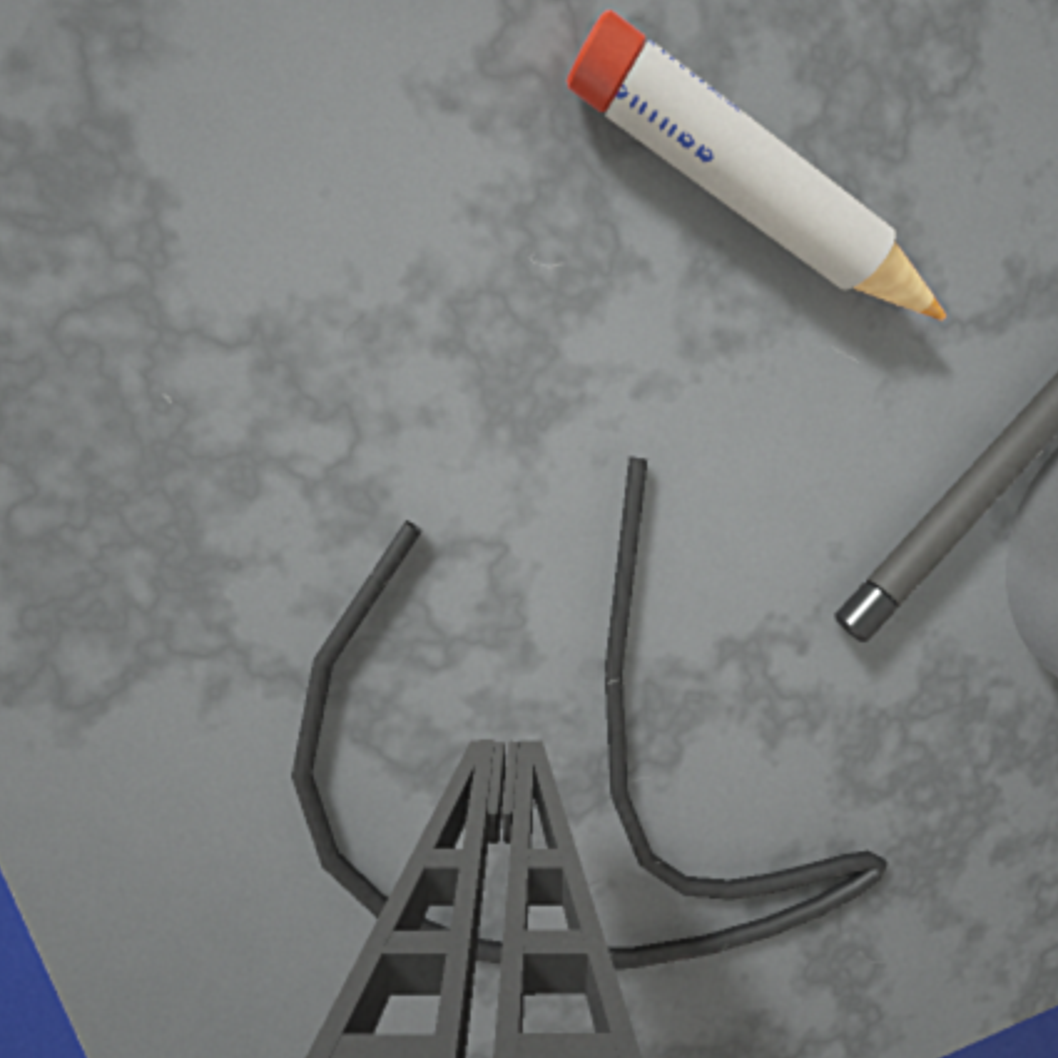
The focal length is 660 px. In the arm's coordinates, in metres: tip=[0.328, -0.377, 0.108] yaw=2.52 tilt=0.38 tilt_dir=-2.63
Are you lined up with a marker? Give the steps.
Marker: at (743, 165)
Spot straight below the gripper: (497, 684)
Offset right in the image ≈ 0.050 m
Offset up in the image ≈ 0.116 m
Image right, in the arm's axes = (cos(yaw), sin(yaw)) = (cos(2.52), sin(2.52)) = (-0.813, 0.582)
Image up, in the arm's axes = (-sin(yaw), cos(yaw)) = (-0.582, -0.813)
Move = offset right · image right + offset up · image up = 0.050 · (-0.813, 0.582) + 0.116 · (-0.582, -0.813) = (-0.108, -0.065) m
Goal = tip + move = (0.328, -0.377) + (-0.108, -0.065) = (0.220, -0.442) m
Length of the move = √((-0.108)² + (-0.065)²) = 0.126 m
Lined up (within 0.02 m)? 0.126 ≥ 0.02, so no
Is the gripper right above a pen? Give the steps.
Pen: at (1001, 461)
Spot straight below the gripper: (497, 684)
Offset right in the image ≈ 0.126 m
Offset up in the image ≈ 0.053 m
Image right, in the arm's axes = (cos(yaw), sin(yaw)) = (cos(2.52), sin(2.52)) = (-0.813, 0.582)
Image up, in the arm's axes = (-sin(yaw), cos(yaw)) = (-0.582, -0.813)
Move = offset right · image right + offset up · image up = 0.126 · (-0.813, 0.582) + 0.053 · (-0.582, -0.813) = (-0.133, 0.030) m
Goal = tip + move = (0.328, -0.377) + (-0.133, 0.030) = (0.195, -0.347) m
Length of the move = √((-0.133)² + 0.030²) = 0.136 m
Lined up (within 0.02 m)? 0.136 ≥ 0.02, so no
